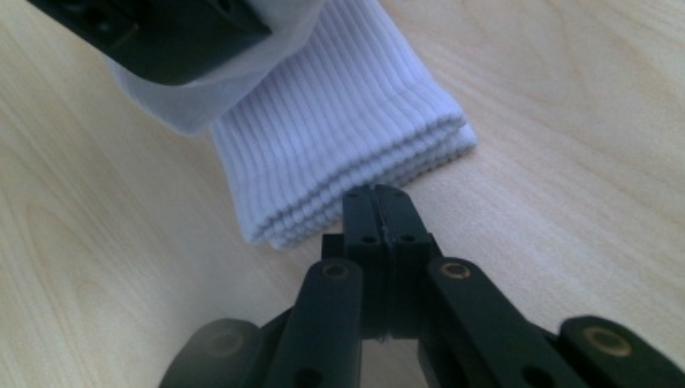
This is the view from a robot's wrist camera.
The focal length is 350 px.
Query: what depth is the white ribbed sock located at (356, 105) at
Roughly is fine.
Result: Looks like 4 inches.
